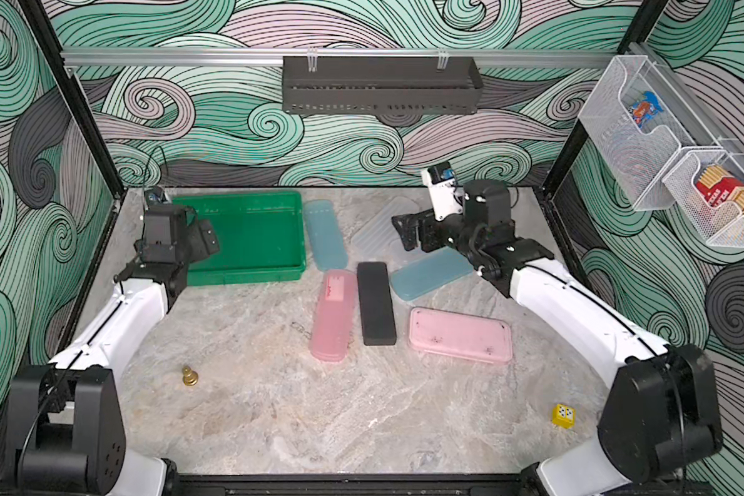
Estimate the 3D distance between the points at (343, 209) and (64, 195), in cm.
66.0
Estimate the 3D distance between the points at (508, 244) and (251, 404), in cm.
55.0
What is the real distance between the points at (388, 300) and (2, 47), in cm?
89.8
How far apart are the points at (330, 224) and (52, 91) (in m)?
0.694
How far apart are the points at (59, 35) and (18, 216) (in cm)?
39.0
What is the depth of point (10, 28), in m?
0.846
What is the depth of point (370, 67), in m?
0.967
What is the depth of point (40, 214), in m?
0.942
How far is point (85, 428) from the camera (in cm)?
43.1
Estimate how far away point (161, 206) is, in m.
0.702
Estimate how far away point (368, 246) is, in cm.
108.9
